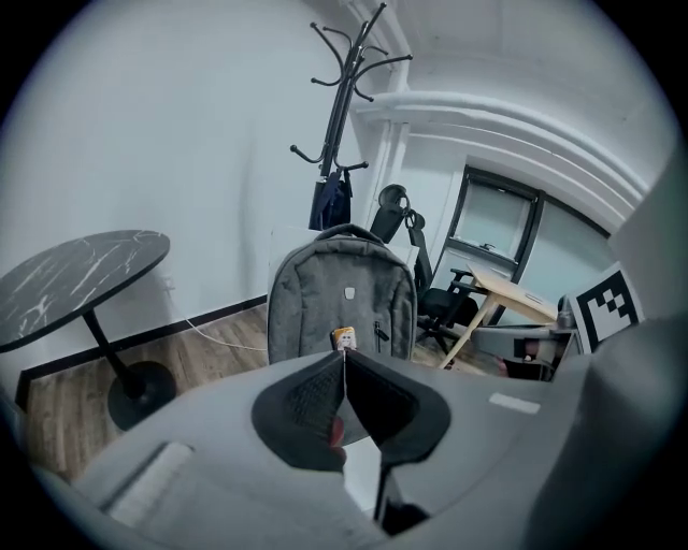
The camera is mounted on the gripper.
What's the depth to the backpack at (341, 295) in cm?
31 cm
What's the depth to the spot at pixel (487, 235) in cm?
149 cm
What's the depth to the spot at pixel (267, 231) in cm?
117 cm
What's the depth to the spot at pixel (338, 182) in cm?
48 cm
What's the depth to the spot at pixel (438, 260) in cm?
173 cm
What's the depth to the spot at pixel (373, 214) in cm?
173 cm
